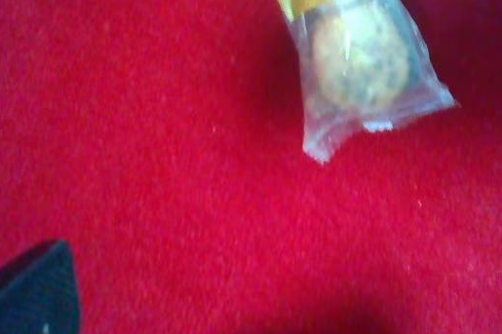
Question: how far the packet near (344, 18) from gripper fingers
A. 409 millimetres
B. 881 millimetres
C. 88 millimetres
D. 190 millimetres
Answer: C

